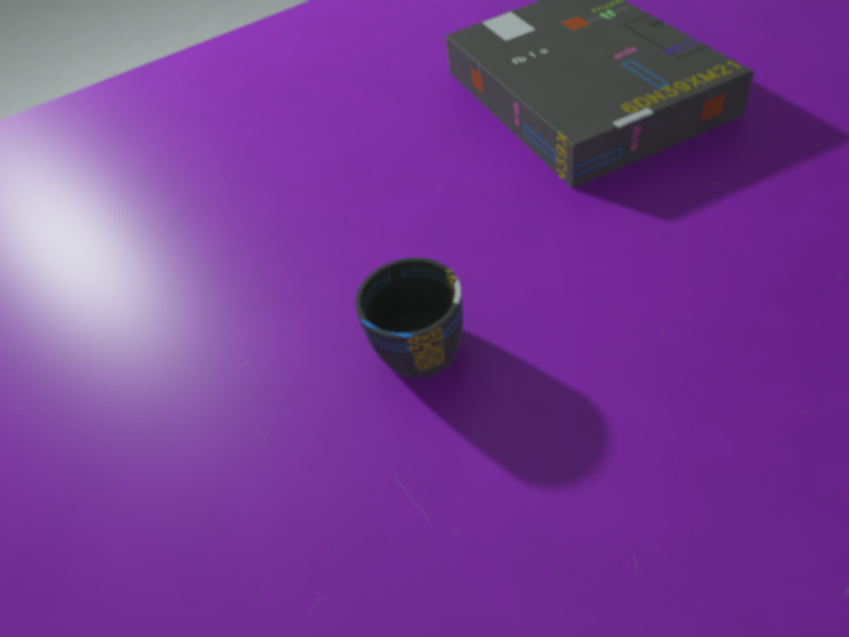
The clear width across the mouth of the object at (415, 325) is 4.7 centimeters.
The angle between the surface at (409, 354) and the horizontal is 86°.
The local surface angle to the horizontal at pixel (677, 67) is 0°.
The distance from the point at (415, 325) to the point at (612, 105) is 19.5 centimeters.
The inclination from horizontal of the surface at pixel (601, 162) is 90°.
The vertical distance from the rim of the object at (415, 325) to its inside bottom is 3.5 centimeters.
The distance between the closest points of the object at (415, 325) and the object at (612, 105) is 12.5 centimeters.
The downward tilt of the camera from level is 49°.
